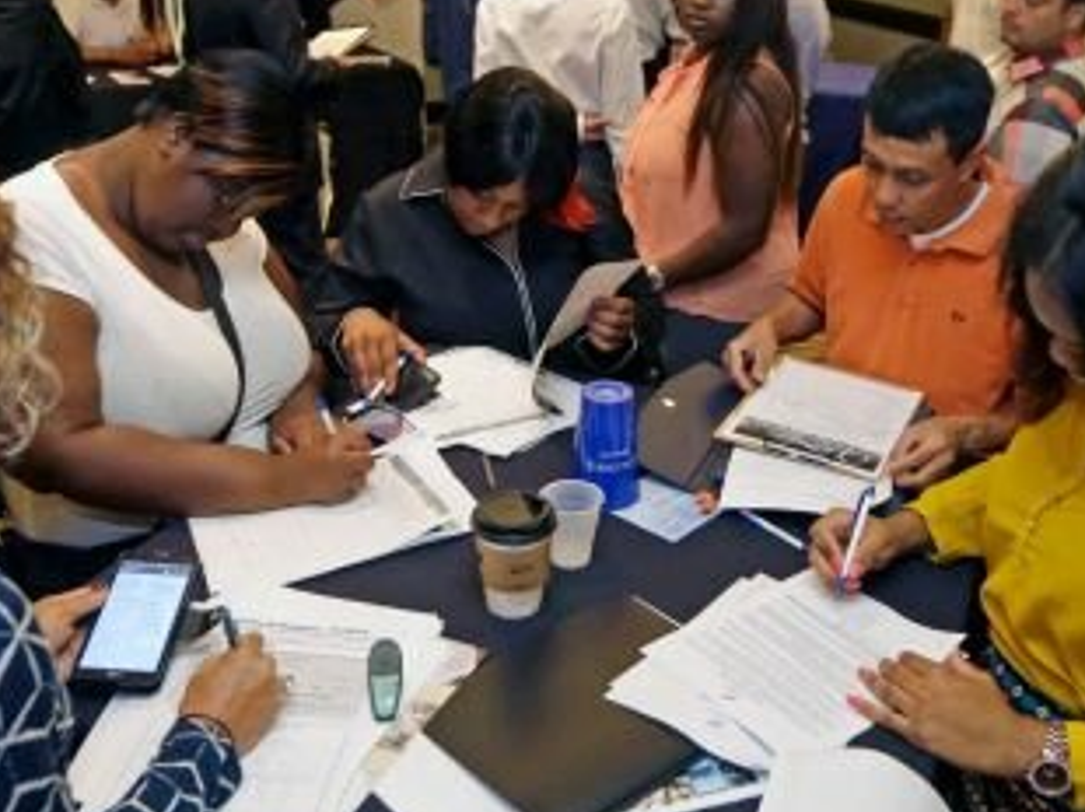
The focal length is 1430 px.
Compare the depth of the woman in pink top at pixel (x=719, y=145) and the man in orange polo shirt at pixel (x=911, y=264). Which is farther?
Farther: the woman in pink top
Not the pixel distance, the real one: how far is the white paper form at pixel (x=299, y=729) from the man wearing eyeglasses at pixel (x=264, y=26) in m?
My estimate is 2.31 m.
